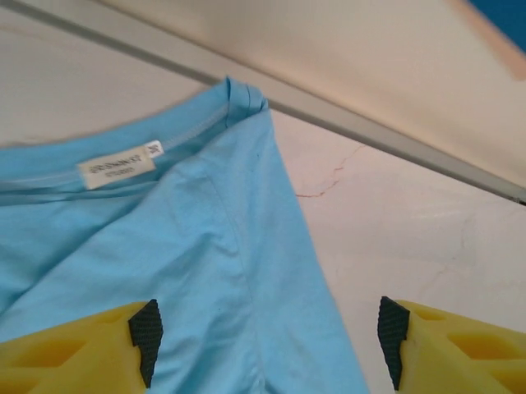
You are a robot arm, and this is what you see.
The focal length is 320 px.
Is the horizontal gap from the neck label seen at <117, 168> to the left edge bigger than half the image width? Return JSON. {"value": "no"}
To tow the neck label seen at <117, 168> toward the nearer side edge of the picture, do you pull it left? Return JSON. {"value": "yes"}
